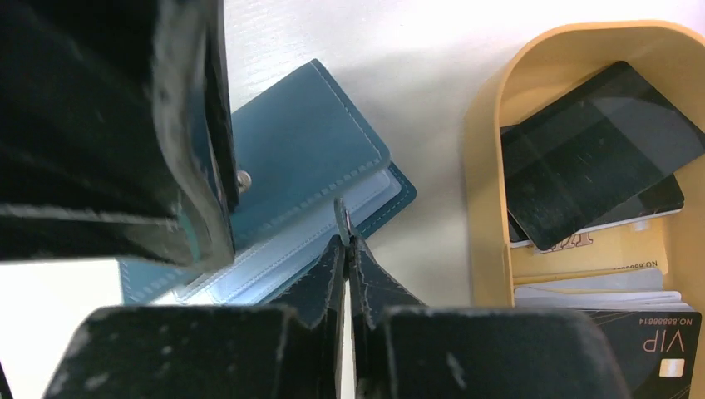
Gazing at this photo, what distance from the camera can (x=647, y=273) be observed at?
168 millimetres

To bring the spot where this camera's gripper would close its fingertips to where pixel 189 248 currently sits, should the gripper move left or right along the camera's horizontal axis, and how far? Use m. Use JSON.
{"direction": "left", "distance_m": 0.041}

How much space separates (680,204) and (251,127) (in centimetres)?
19.4

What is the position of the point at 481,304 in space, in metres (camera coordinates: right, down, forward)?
(0.060, 0.048, 0.164)

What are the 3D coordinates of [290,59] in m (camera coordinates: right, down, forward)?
(-0.029, -0.069, 0.174)

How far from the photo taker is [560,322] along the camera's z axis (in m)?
0.033

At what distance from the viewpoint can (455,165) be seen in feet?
0.583

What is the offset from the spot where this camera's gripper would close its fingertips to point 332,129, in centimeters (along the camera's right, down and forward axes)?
(-0.5, -4.4, -1.2)

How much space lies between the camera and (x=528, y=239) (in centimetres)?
15.9

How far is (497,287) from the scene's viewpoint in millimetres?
144

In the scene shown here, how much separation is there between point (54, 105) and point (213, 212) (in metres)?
0.037

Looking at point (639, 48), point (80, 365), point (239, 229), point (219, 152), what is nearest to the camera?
point (80, 365)

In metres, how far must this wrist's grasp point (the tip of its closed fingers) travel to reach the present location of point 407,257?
0.041

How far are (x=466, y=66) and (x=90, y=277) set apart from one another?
0.686 feet

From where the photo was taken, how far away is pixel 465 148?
169 mm

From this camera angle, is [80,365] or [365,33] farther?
[365,33]

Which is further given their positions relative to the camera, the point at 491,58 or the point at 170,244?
the point at 491,58

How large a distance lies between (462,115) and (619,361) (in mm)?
131

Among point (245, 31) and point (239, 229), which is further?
point (245, 31)

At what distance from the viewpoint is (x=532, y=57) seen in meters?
0.147

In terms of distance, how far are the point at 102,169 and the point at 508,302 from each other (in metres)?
0.134

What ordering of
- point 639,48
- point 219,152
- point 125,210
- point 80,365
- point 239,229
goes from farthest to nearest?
1. point 639,48
2. point 239,229
3. point 219,152
4. point 125,210
5. point 80,365

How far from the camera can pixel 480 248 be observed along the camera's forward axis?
15.9 centimetres

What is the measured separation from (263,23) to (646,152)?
7.25 inches

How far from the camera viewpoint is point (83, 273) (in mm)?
169

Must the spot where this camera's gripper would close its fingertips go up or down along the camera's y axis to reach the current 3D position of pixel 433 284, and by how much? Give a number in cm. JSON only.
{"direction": "down", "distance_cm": 2.4}

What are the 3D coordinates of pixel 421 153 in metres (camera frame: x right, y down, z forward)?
(0.035, -0.023, 0.177)
